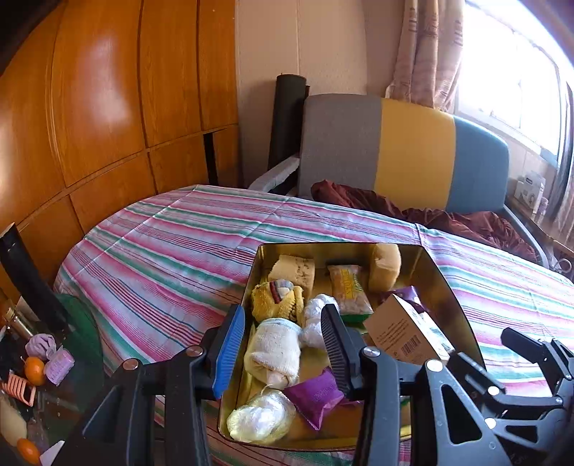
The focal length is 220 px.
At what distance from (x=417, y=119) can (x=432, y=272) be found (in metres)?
0.868

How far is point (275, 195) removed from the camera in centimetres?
61.3

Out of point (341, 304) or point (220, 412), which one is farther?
point (341, 304)

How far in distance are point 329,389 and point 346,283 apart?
0.159m

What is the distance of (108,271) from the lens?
0.364 metres

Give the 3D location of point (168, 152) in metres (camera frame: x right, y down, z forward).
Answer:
(-0.507, -0.437, 0.824)

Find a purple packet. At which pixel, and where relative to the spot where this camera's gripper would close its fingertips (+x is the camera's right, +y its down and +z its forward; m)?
(316, 396), offset (0.030, 0.095, 0.033)

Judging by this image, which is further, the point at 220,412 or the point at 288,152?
the point at 288,152

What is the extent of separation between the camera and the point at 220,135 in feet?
3.656

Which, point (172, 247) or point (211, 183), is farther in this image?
point (211, 183)

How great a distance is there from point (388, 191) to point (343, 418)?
97.0 centimetres

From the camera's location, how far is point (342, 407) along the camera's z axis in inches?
7.21

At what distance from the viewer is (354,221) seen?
0.483 metres

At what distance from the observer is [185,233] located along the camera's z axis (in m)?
0.469

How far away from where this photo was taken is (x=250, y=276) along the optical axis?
0.922 ft

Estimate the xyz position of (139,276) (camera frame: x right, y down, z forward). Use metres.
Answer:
(-0.270, 0.050, 0.353)

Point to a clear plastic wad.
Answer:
(260,418)

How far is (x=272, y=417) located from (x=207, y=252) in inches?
12.81

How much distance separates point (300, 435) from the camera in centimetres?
16.1
